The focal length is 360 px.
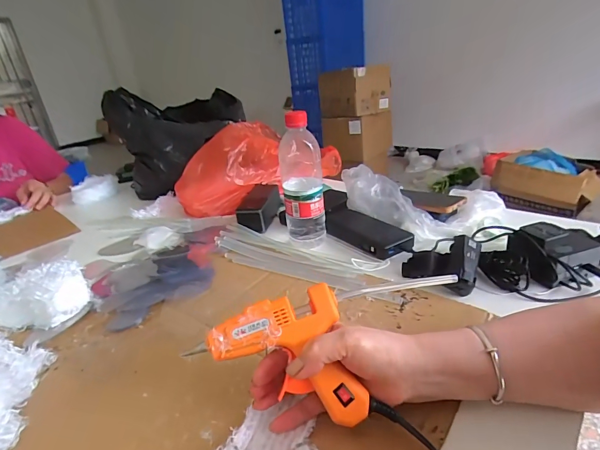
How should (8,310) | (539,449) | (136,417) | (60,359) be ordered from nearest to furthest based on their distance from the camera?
(539,449)
(136,417)
(60,359)
(8,310)

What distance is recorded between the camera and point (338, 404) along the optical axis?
0.925 feet

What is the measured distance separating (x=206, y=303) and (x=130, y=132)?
0.58 meters

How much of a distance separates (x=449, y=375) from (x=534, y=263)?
26.6 cm

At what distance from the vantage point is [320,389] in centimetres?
28.7

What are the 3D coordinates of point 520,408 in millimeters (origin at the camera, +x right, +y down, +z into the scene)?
(188, 157, 304)

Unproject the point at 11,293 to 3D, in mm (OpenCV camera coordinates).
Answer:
(-385, 92, 476)

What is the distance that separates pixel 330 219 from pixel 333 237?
39mm

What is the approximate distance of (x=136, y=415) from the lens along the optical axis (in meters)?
0.33

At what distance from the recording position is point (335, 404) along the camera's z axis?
28.2 cm

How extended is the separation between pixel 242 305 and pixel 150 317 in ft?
0.39

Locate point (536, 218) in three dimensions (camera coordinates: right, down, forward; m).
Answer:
(0.418, -0.011, 0.631)

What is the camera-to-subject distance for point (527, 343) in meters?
0.29

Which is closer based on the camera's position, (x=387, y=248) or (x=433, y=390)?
(x=433, y=390)

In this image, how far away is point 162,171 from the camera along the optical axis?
85.8 cm

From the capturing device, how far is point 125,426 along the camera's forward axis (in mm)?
323

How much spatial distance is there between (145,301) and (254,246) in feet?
0.63

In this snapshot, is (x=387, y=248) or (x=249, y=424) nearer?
(x=249, y=424)

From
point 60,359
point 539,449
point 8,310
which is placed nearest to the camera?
point 539,449

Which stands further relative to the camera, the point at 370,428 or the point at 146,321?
the point at 146,321

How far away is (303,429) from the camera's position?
30.1 centimetres

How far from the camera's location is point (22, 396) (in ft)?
1.20

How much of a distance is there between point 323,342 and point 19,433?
11.43 inches
